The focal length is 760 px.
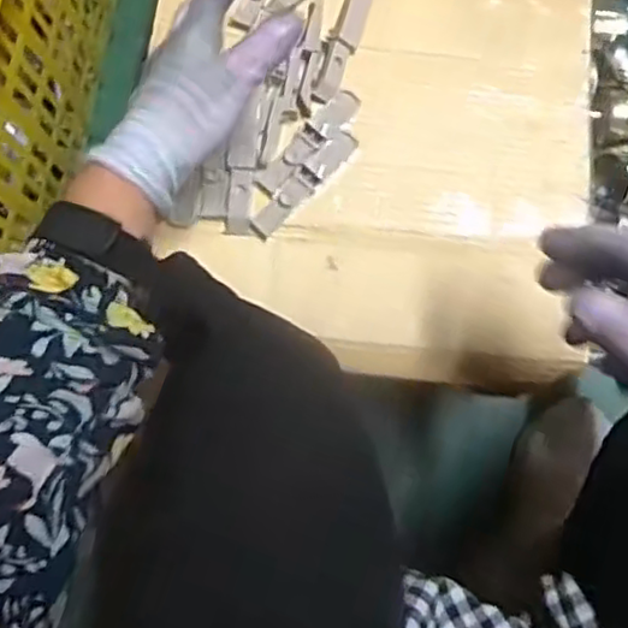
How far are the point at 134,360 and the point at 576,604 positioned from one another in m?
0.307

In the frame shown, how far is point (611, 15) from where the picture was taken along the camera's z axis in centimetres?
79.1

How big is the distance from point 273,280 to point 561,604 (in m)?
0.270

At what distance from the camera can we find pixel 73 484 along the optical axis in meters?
0.369

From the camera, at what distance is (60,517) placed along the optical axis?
360mm

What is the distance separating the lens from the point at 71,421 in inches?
14.42

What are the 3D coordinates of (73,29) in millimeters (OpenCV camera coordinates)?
(-234, -280, 711)

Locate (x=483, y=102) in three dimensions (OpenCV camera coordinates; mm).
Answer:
(132, -165, 565)

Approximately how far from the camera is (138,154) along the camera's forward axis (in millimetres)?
389

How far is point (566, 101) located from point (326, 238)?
0.700ft

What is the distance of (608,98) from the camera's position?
784mm

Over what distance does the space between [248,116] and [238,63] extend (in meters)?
0.143

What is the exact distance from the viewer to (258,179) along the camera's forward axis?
1.788 feet

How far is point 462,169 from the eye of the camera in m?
0.553

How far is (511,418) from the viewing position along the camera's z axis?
2.664 ft

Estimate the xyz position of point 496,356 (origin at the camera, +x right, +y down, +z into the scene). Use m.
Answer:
(0.129, 0.025, 0.546)
